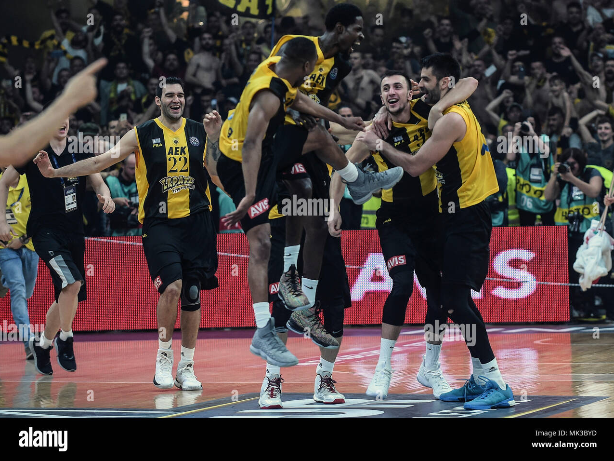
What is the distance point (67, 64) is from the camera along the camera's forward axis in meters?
15.4

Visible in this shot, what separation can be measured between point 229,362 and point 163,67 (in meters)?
7.79

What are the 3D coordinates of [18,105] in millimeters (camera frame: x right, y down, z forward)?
(-5248, -2261, 15145)

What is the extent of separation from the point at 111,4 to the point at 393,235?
1135cm

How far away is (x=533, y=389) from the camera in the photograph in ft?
21.5

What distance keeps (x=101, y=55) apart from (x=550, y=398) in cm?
1190

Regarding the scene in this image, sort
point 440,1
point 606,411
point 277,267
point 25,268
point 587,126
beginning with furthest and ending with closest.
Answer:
point 440,1 → point 587,126 → point 25,268 → point 277,267 → point 606,411

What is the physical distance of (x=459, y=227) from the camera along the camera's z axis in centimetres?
605

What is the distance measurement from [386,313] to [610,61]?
9.13 m

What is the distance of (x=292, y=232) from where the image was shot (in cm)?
620

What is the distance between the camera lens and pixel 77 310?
11.6m

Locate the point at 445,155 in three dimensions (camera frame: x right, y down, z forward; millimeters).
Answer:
(1014, -553, 6112)

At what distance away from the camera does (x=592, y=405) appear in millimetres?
5635

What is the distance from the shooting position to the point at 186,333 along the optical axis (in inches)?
295

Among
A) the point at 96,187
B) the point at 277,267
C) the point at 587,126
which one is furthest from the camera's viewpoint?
the point at 587,126

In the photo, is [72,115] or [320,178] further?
[72,115]

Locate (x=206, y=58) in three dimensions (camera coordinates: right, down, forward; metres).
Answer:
(-1.81, -3.12, 15.10)

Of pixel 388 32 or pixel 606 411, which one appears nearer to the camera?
pixel 606 411

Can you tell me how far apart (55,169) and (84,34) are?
864 centimetres

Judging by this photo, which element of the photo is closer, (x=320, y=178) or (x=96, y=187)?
(x=320, y=178)

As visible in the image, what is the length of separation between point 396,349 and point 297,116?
14.6 feet

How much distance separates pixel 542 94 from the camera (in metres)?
14.3

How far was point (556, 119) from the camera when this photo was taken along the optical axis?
13.1 metres
